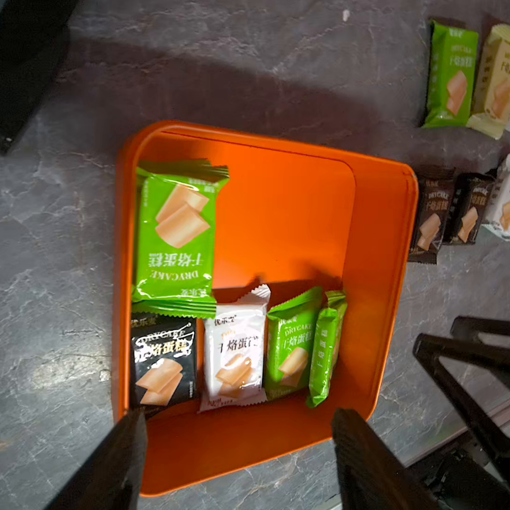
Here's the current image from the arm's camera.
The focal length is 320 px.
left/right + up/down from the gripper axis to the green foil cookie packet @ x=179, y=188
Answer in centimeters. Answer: Left by 3.2 centimeters / up by 3.9 centimeters.
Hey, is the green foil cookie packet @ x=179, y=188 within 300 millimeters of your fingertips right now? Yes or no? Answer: Yes.
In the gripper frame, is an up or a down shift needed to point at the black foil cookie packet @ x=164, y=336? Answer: Down.
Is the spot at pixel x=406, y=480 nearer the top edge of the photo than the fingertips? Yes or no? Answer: No.
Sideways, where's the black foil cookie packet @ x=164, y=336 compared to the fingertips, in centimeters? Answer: Left by 4.8 centimeters.
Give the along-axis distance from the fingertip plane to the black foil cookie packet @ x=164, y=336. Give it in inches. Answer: 3.6 inches.
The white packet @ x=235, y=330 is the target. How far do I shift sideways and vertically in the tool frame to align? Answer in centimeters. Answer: Left by 0.3 centimeters / down by 6.1 centimeters.
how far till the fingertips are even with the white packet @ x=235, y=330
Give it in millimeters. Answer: 112 millimeters.
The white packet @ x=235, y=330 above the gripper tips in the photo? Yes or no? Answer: Yes.
